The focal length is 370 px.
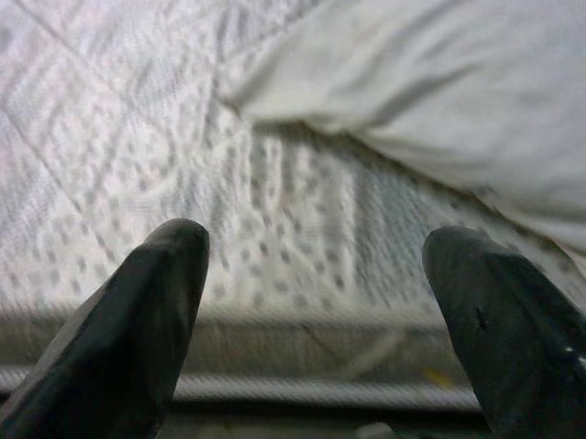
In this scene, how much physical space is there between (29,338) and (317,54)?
0.303 metres

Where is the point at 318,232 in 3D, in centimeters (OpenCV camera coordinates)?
(1.7, 0.9, 27.7)

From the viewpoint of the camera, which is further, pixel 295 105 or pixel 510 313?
pixel 295 105

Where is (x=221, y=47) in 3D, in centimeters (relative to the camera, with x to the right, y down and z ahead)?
(-8.4, -19.9, 42.2)

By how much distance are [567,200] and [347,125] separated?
0.142 m

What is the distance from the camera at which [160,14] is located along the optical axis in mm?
475

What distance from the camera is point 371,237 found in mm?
272

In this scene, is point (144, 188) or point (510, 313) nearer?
point (510, 313)

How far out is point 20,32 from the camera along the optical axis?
48.2 centimetres

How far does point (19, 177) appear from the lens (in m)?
0.336

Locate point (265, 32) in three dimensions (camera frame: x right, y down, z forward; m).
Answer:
(-0.034, -0.221, 0.431)

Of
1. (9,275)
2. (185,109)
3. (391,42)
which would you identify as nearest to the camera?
(391,42)

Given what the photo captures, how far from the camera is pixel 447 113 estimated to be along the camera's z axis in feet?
0.757

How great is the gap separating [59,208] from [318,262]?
224mm

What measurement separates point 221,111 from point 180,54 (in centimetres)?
11.7

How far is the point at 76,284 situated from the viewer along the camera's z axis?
0.271 m

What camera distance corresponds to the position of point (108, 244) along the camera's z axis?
287 mm

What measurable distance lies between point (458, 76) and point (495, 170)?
0.062 metres

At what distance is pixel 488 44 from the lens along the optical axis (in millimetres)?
216

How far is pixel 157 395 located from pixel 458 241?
0.074 meters

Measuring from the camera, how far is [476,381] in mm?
79

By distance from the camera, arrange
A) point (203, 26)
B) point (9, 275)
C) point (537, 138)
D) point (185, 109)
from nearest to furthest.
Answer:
point (537, 138)
point (9, 275)
point (185, 109)
point (203, 26)
